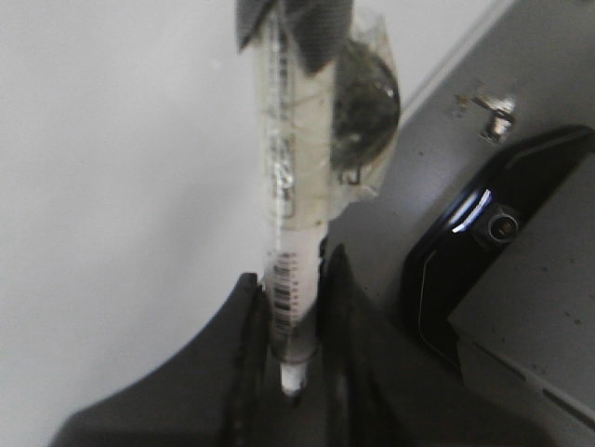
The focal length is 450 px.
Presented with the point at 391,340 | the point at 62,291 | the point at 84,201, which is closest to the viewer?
the point at 391,340

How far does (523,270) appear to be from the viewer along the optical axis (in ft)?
2.397

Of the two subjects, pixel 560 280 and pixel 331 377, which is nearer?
pixel 331 377

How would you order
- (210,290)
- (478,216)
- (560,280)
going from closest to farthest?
(210,290) → (560,280) → (478,216)

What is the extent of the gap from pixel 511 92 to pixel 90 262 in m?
0.961

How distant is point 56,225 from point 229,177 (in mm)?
96

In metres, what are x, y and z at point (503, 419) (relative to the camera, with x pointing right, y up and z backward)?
(0.028, -0.030, -0.063)

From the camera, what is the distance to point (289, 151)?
0.280ft

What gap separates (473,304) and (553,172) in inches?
11.13

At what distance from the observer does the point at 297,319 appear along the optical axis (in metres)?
0.108

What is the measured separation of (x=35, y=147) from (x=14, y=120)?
0.050 ft

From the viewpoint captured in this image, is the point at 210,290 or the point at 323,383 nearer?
the point at 323,383

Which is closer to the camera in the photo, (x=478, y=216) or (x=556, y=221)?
(x=556, y=221)

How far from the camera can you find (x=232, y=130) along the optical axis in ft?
0.845

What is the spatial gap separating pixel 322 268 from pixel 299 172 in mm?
29

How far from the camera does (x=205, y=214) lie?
0.928 feet

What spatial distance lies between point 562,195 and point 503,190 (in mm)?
119

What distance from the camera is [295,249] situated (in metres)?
0.097

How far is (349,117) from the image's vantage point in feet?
0.295

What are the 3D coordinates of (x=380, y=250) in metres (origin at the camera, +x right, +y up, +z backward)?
(0.187, -0.107, -1.032)

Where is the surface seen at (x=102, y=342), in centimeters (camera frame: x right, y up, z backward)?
(-12.3, -8.7, -28.8)

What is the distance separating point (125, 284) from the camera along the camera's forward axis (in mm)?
274

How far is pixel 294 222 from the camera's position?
9.4 cm
